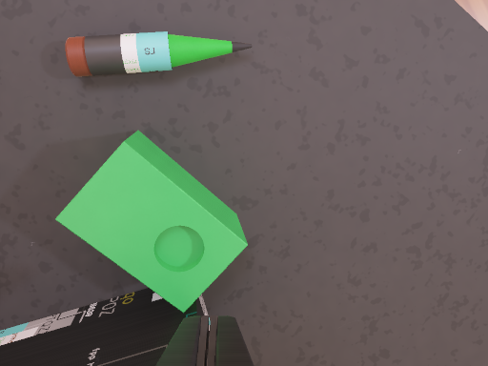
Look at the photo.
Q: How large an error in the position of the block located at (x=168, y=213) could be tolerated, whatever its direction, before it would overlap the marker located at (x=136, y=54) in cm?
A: 2.9 cm.
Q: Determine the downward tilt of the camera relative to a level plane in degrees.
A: 74 deg.
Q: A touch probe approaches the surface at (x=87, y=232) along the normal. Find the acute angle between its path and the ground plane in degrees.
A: 90 deg.
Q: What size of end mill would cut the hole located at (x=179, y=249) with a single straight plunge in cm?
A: 2.3 cm.
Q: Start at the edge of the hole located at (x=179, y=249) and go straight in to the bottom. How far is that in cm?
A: 0.6 cm.
